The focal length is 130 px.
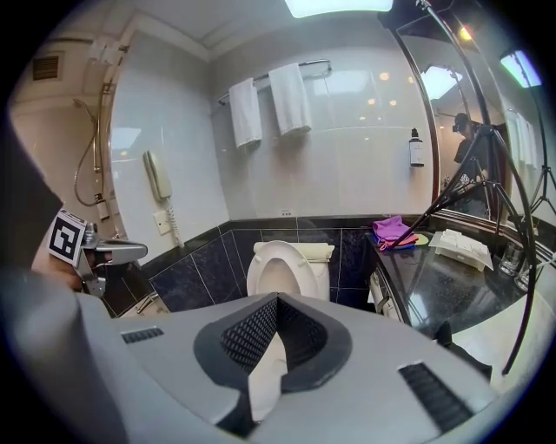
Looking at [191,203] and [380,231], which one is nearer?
[380,231]

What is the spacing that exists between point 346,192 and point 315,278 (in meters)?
0.407

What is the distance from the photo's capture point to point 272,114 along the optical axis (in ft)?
1.754

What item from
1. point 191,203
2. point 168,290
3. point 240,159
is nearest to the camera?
point 168,290

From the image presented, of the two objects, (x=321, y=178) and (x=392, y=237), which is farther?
(x=321, y=178)

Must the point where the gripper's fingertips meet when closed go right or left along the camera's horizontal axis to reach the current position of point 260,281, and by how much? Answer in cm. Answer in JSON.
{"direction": "left", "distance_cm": 8.3}

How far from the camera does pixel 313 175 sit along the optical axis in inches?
22.95

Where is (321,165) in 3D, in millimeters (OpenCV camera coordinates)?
(200, -281, 552)

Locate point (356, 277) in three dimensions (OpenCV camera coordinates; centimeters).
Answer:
(46.2, 30.5, 67.8)

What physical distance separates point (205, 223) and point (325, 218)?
2.110ft

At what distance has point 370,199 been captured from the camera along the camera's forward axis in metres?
0.525

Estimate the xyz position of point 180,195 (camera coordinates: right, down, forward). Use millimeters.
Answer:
(-466, -147, 532)

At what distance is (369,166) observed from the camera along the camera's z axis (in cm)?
48.0

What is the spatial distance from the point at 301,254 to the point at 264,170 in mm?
462

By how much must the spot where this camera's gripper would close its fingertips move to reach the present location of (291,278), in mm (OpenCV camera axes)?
(67, 184, 460)

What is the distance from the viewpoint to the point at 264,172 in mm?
658

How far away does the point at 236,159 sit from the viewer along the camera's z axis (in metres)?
0.687

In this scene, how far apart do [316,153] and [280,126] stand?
201mm

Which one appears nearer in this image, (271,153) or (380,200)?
(380,200)

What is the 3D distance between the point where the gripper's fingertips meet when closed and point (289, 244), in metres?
0.438

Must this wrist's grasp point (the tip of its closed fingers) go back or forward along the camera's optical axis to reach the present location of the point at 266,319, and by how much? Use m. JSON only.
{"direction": "back", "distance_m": 0.018}

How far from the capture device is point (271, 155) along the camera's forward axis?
614 millimetres

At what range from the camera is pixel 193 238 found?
0.602 meters

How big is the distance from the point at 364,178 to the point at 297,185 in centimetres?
31.4

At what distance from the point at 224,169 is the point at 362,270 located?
1.015m

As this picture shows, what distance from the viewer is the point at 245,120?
0.501 meters

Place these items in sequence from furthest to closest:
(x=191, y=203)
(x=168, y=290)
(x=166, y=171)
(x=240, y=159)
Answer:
(x=240, y=159)
(x=191, y=203)
(x=168, y=290)
(x=166, y=171)
